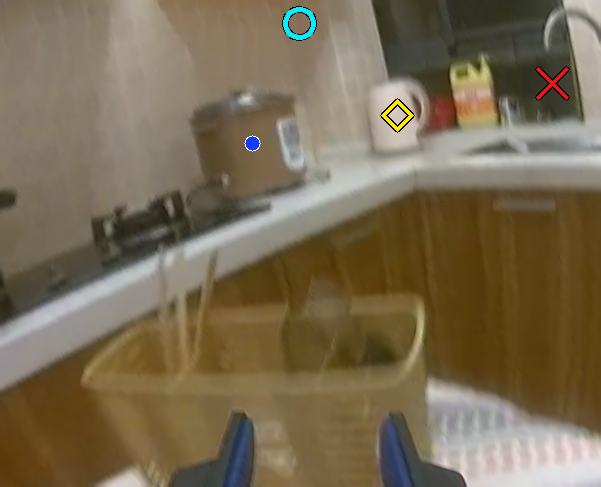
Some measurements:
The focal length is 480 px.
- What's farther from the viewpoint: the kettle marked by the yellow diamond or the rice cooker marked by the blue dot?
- The kettle.
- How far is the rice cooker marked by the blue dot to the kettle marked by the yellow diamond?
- About 581 mm.
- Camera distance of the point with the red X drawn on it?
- About 1343 mm.
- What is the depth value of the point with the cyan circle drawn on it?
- About 1570 mm.
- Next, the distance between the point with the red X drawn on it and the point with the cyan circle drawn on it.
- About 870 mm.
